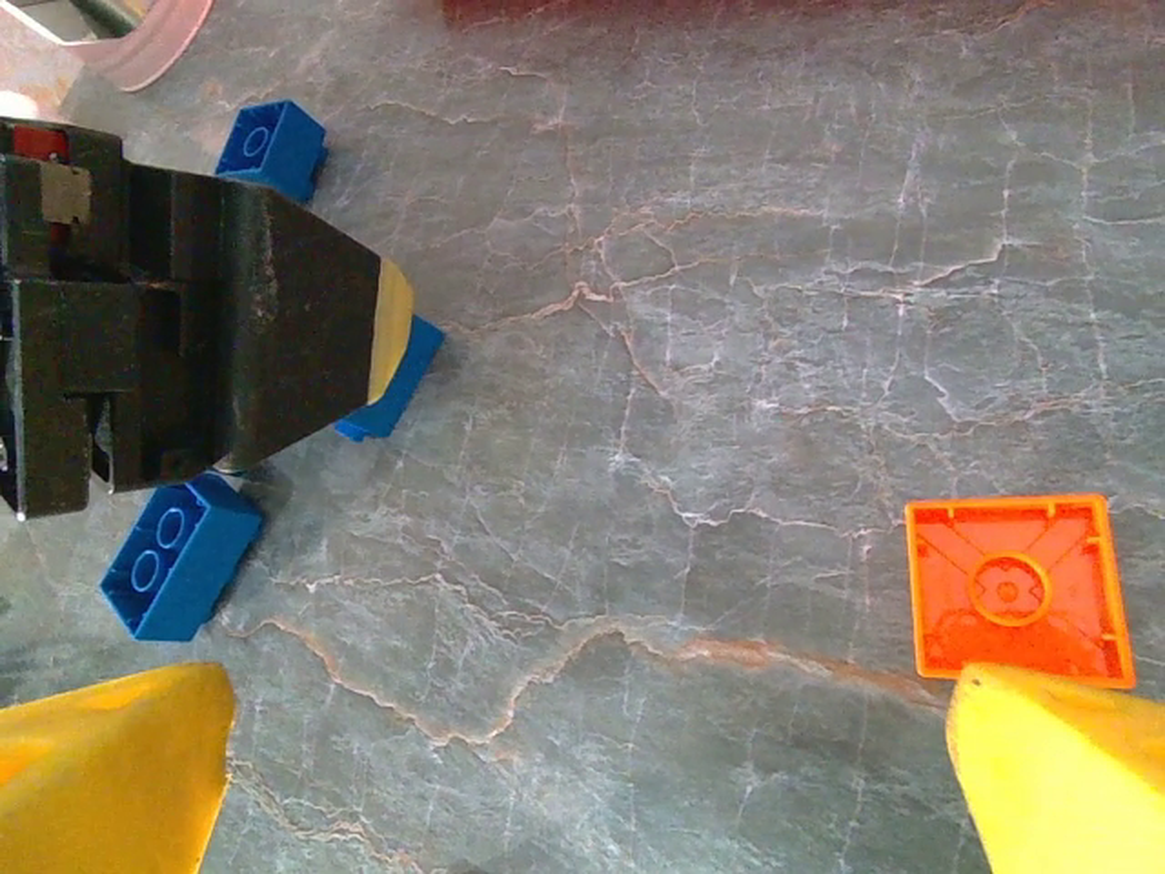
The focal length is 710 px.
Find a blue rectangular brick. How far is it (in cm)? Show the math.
Pixel: (179, 563)
Edges: (131, 528), (227, 587)
Span in the image = sqrt((227 - 131)^2 + (587 - 528)^2) = 113 px
Real span: about 3.8 cm
Depth = focal length * real span / span in the image = 710 * 3.8 / 113 = 23.9 cm
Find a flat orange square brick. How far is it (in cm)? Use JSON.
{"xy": [1018, 587], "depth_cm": 12.7}
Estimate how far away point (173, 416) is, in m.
0.146
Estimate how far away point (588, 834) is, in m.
0.158
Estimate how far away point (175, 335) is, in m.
0.140
